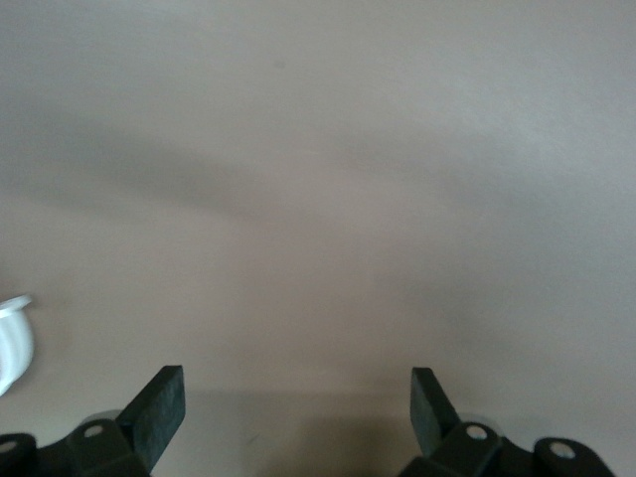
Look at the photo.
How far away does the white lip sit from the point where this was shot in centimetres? 35.0 centimeters
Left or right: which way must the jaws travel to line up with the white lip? left
